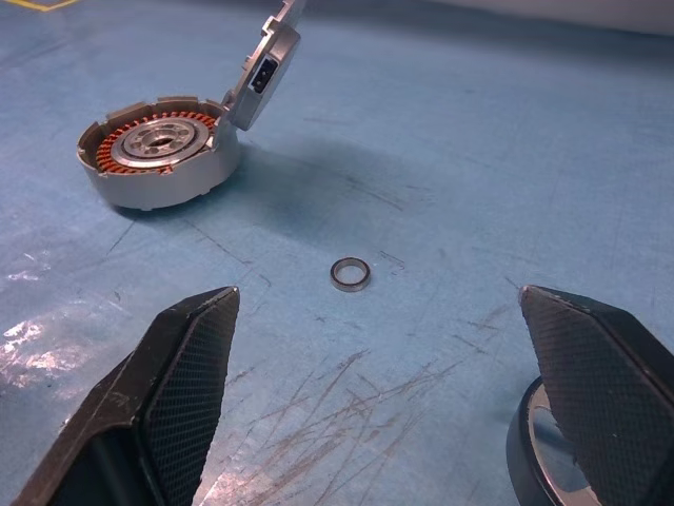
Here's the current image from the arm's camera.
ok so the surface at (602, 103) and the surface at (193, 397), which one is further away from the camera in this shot Farther: the surface at (602, 103)
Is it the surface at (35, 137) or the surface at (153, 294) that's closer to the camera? Going with the surface at (153, 294).
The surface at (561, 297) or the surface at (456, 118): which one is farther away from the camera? That would be the surface at (456, 118).
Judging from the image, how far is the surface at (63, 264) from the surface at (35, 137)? Somewhere around 16.3 centimetres.
